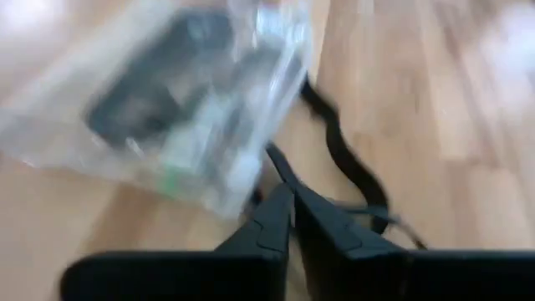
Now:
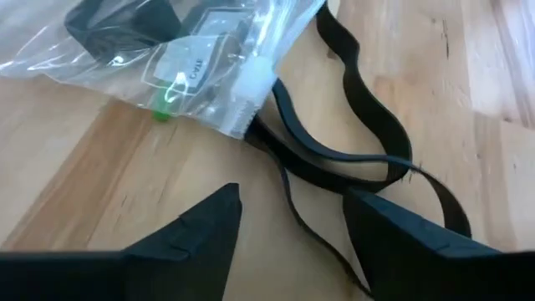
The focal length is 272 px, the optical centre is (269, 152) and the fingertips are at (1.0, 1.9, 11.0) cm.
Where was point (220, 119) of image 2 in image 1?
[219, 203]
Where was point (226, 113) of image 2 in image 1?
[224, 198]
